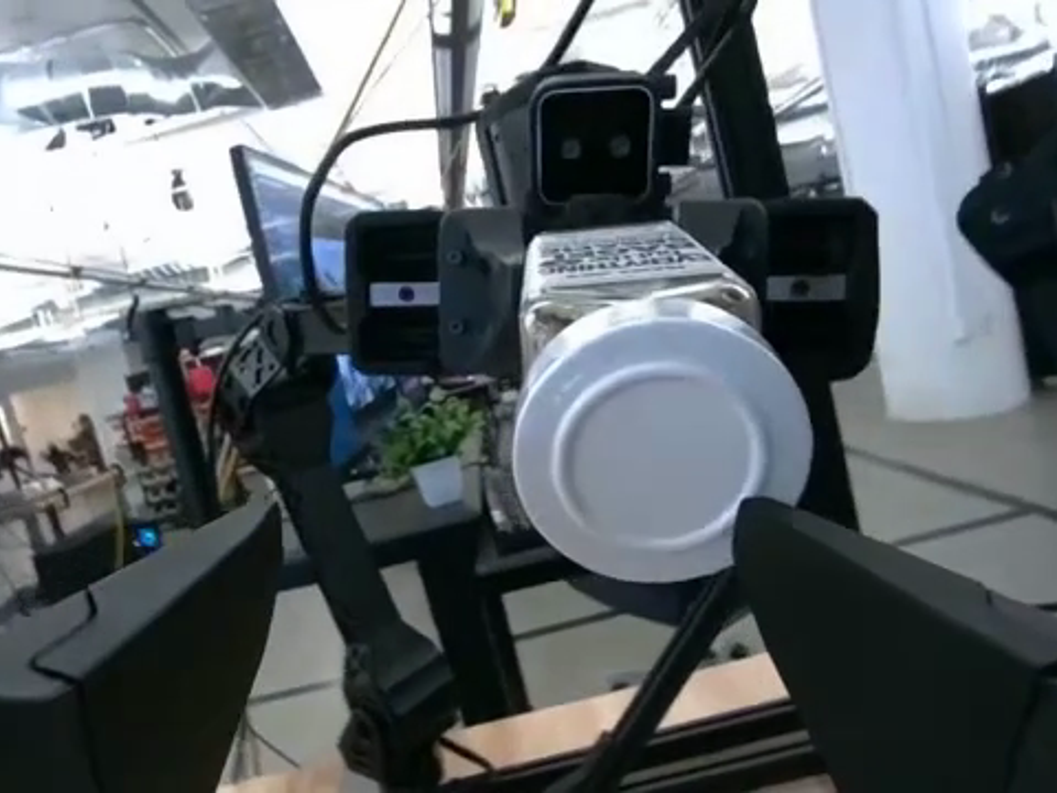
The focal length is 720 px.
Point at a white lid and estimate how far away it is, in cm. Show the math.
Location: (661, 450)
Edge pixels: (546, 537), (763, 340)
Apparent span = sqrt((763 - 546)**2 + (537 - 340)**2) = 293 px
Actual span ~ 4.3 cm
Depth = focal length * actual span / apparent span = 720 * 4.3 / 293 = 10.6 cm
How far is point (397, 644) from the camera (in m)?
0.551
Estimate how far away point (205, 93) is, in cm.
375.6
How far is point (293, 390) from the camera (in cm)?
55.9
